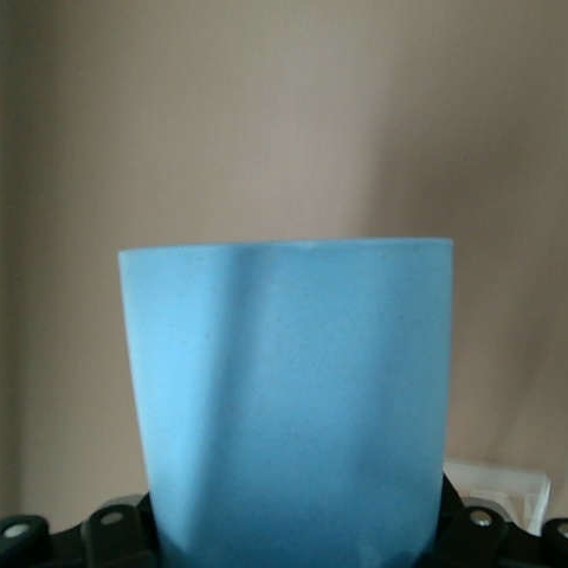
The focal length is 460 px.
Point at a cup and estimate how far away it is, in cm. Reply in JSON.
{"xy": [291, 361], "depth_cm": 10.6}
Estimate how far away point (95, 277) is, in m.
0.468
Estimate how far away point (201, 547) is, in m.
0.112
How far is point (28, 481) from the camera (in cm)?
54.1
